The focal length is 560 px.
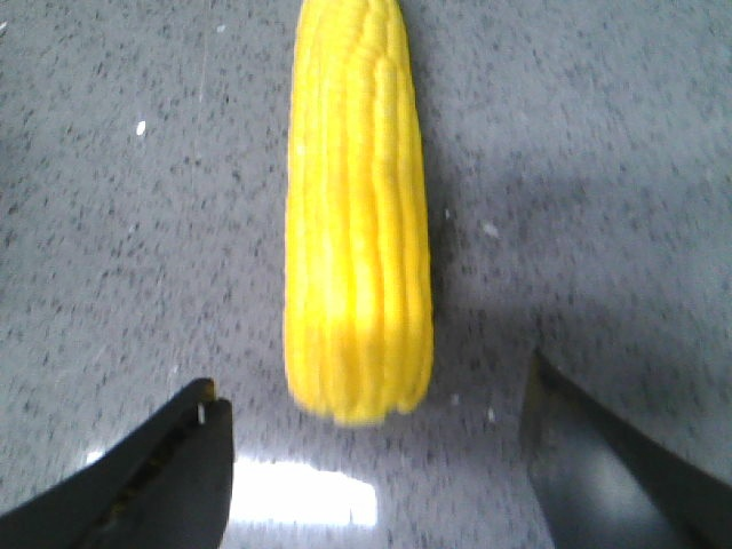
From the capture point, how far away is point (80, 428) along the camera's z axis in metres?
0.223

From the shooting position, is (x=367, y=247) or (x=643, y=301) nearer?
(x=367, y=247)

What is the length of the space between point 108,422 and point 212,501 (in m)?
0.141

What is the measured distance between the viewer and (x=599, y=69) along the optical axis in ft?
0.783

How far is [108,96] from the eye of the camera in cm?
24.9

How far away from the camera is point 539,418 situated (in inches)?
4.14

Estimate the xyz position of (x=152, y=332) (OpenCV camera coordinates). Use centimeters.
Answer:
(-8.5, 2.9, 22.9)

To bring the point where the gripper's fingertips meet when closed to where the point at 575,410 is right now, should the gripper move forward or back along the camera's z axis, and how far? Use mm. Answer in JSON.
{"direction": "back", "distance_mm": 23}

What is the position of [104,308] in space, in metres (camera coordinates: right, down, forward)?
(-0.105, 0.019, 0.232)

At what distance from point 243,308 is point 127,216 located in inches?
2.51

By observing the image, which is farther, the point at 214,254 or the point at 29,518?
the point at 214,254

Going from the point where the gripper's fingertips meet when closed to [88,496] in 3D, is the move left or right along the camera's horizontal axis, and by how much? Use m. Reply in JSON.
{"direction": "left", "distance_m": 0.038}

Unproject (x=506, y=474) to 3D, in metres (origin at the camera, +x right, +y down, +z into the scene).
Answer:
(0.054, 0.079, 0.211)

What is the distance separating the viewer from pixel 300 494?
214 mm

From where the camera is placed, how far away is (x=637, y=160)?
0.756 ft

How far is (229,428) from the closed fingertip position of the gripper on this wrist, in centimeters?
3.0

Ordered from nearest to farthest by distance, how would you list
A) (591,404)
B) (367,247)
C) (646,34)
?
(591,404), (367,247), (646,34)

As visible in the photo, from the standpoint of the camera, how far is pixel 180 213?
0.237 metres

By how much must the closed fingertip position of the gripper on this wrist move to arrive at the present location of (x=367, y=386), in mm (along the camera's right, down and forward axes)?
(-1, 8, 63)

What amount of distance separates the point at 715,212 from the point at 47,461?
0.280 m

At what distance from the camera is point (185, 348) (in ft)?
0.744

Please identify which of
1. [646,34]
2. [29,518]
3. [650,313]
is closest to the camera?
[29,518]

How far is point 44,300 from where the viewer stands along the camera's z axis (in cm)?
23.4

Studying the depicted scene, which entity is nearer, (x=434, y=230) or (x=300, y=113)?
(x=300, y=113)

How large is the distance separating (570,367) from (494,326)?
0.032 metres

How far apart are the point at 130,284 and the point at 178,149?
6.1 cm

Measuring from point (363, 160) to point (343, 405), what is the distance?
0.081 m
